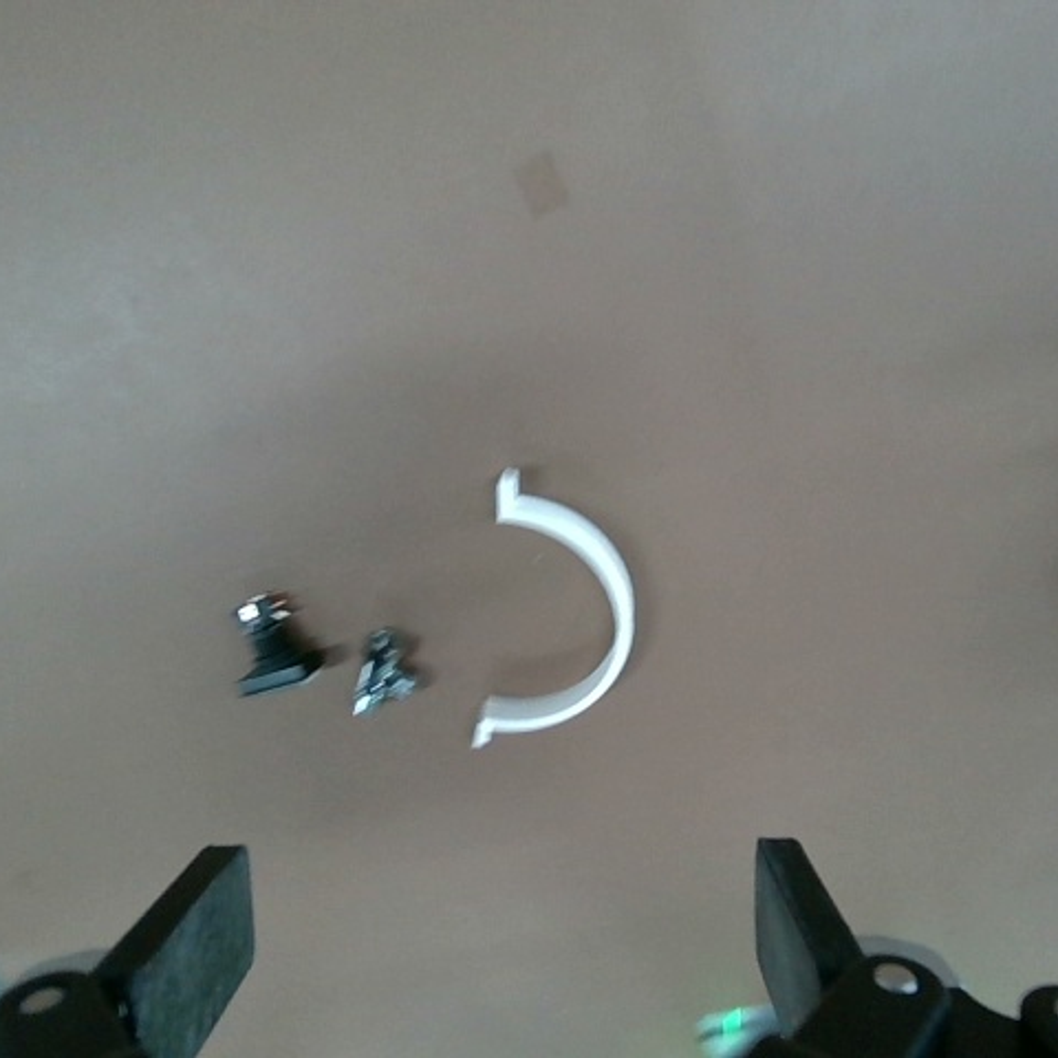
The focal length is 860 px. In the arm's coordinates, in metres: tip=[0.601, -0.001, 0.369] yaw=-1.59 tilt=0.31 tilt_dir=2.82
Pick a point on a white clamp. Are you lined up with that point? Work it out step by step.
White clamp: pixel (620, 607)
Going straight down, the gripper lands at: (601, 410)
Gap right in the image ≈ 0.012 m
Gap up in the image ≈ -0.125 m
Image right, in the arm's axes = (cos(yaw), sin(yaw)) = (cos(-1.59), sin(-1.59)) = (-0.019, -1.000)
Image up, in the arm's axes = (-sin(yaw), cos(yaw)) = (1.000, -0.019)
Move = gap right × image right + gap up × image up = 0.012 × (-0.019, -1.000) + (-0.125) × (1.000, -0.019) = (-0.125, -0.010) m
Goal = tip + move = (0.601, -0.001) + (-0.125, -0.010) = (0.476, -0.011) m
Distance to move = √((-0.125)² + (-0.010)²) = 0.125 m
Lined up (within 0.02 m)? 0.125 ≥ 0.02, so no
